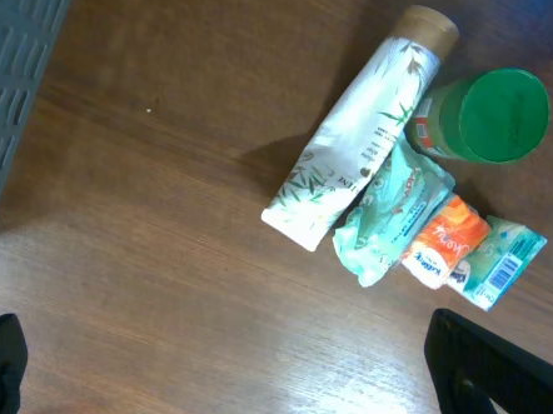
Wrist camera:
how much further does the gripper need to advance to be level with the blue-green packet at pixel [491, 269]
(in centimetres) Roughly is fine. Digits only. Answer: 20
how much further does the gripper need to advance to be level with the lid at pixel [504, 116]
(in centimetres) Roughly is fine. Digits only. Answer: 20
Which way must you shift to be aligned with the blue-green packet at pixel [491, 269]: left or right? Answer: right
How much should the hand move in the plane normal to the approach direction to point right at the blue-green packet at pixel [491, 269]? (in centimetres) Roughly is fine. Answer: 22 to the right / 13 down
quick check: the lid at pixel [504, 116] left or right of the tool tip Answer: right
